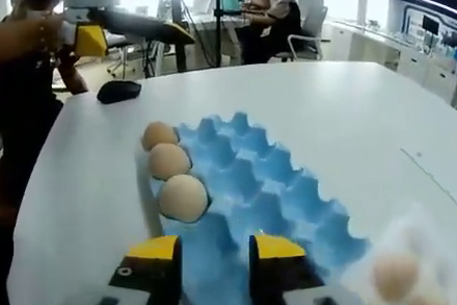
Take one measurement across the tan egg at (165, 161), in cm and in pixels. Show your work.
Real size ≈ 3.8 cm
Edge pixels: (149, 161), (189, 161)
Apparent size = 189 − 149 = 40 px
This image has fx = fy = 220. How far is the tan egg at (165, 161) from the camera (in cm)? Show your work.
Depth = focal length × real size ÷ apparent size = 220 × 3.8 ÷ 40 = 20.9 cm
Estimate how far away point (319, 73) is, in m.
0.57
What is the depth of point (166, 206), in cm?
15.8
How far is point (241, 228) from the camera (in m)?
0.16
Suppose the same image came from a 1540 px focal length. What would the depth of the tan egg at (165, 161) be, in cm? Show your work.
Depth = focal length × real size ÷ apparent size = 1540 × 3.8 ÷ 40 = 146.3 cm
